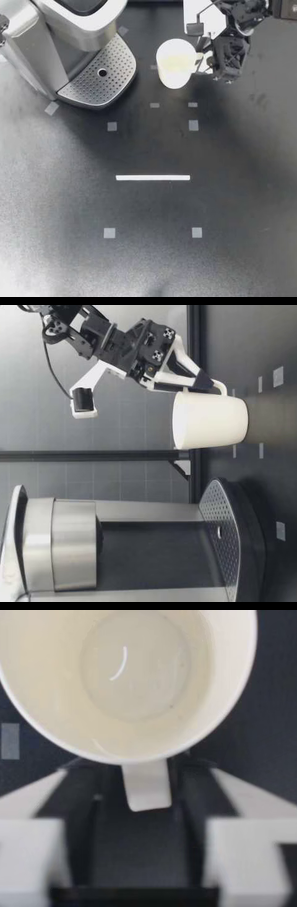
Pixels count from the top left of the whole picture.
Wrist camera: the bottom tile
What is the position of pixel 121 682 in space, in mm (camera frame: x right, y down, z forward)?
(-14, -39, 201)

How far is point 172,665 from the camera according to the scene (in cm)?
20.0

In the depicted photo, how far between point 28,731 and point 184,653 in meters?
0.090

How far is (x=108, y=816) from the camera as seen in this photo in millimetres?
211

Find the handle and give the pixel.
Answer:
[146,786]

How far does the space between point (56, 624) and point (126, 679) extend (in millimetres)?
52

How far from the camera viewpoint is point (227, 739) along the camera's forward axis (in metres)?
0.206

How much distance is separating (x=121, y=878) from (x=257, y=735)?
0.106m

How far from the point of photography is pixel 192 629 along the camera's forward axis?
7.48 inches

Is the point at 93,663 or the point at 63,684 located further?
the point at 93,663

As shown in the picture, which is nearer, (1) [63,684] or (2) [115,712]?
(1) [63,684]

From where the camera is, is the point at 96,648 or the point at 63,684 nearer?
the point at 63,684

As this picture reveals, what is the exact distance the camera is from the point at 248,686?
0.204 metres

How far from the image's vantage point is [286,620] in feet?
0.656

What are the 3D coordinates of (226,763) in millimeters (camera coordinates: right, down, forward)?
(41, 3, 208)

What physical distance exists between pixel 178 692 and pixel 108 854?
3.71 inches

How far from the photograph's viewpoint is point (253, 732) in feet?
0.676

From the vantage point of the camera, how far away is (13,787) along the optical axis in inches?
8.21
